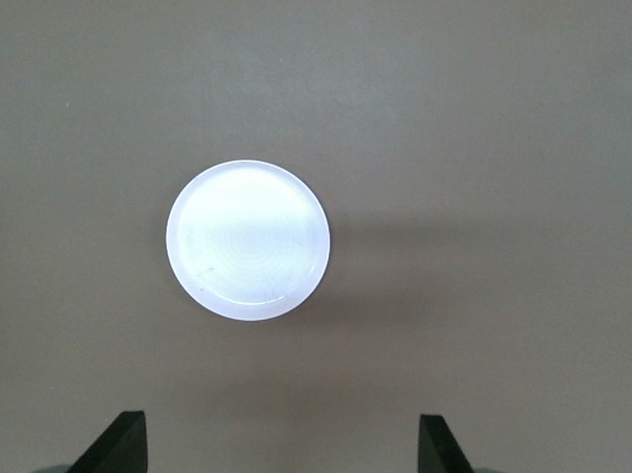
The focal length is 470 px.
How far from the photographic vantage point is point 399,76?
20.09 inches

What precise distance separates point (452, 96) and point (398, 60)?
7.1cm

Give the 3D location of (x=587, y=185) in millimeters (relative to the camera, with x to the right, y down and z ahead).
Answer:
(310, -59, 529)

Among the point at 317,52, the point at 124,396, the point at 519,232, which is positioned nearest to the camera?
the point at 317,52

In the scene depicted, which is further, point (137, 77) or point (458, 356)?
point (458, 356)

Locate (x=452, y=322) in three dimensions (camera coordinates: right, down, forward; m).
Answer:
(0.165, 0.105, 0.557)

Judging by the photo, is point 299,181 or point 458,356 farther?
point 458,356

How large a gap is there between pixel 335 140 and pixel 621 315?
406mm

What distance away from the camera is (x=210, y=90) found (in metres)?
0.513

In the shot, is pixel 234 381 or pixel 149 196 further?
pixel 234 381

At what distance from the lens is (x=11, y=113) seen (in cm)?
51.7

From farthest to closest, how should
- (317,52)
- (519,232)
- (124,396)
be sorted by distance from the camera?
(124,396) > (519,232) > (317,52)

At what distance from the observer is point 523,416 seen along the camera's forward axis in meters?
0.575

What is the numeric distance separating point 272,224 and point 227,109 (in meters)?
0.137

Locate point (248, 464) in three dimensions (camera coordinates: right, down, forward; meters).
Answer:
(-0.087, 0.296, 0.588)

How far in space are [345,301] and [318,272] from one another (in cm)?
5.3

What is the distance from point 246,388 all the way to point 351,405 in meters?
0.134

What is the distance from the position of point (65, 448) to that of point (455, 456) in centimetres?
63.1

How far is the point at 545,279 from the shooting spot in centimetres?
54.8

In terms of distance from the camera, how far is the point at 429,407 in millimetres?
574

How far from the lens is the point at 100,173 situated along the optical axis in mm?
529

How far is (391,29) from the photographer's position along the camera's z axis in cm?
50.2

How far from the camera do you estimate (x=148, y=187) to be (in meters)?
0.532
